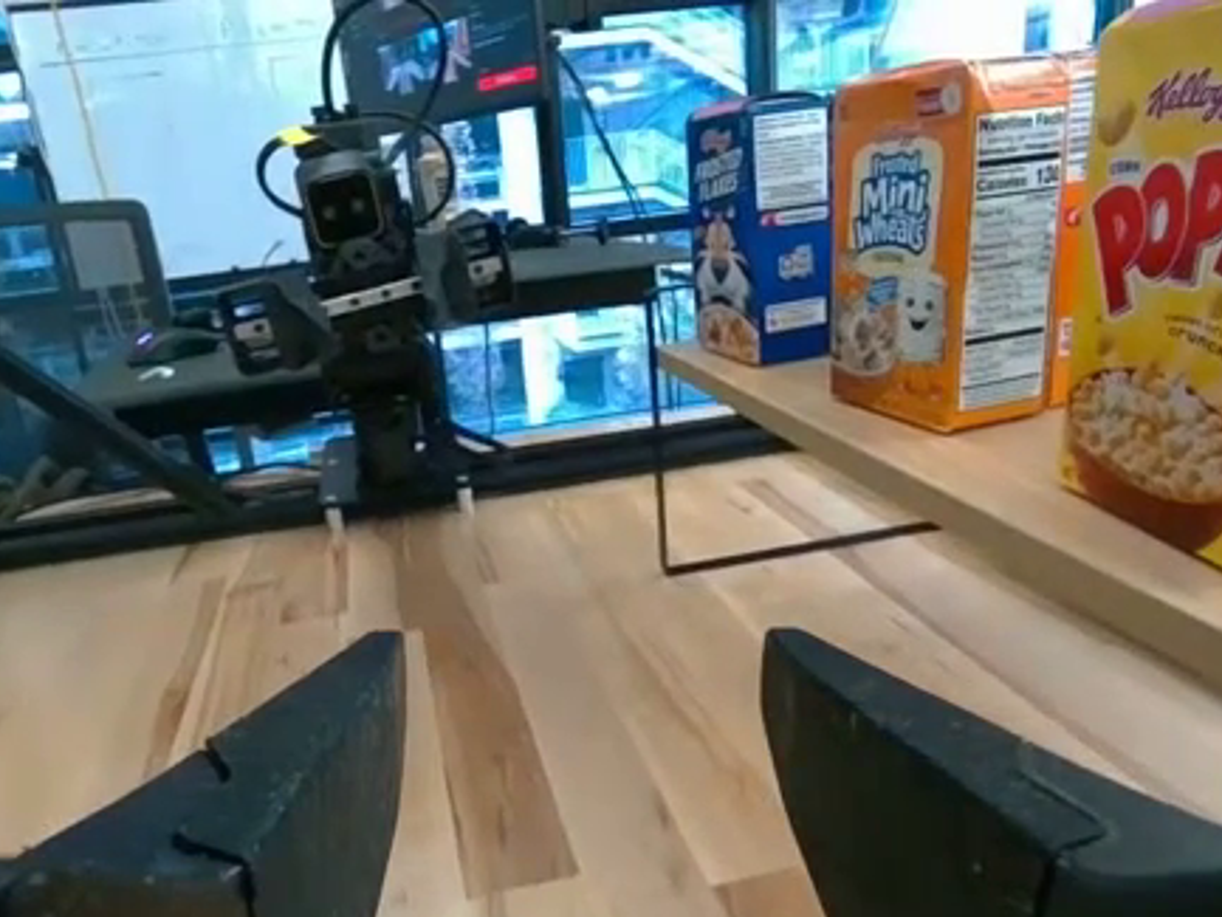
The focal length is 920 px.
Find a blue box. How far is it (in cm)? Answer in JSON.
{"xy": [757, 139], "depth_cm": 42.0}
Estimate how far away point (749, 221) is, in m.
0.435
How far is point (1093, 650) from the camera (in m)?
0.454
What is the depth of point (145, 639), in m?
0.584
